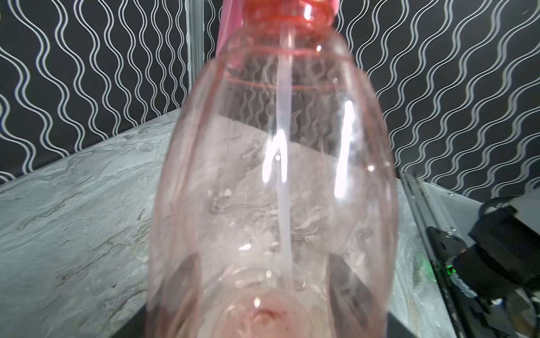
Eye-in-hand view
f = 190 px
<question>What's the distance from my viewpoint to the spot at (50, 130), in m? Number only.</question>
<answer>0.34</answer>
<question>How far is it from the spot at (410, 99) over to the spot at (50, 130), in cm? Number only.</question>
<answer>77</answer>
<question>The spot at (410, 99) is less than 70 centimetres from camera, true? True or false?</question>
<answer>true</answer>
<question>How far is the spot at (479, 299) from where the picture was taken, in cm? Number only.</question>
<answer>30</answer>
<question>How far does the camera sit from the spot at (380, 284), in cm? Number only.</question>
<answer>7</answer>
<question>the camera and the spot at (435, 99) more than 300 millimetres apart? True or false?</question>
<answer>true</answer>
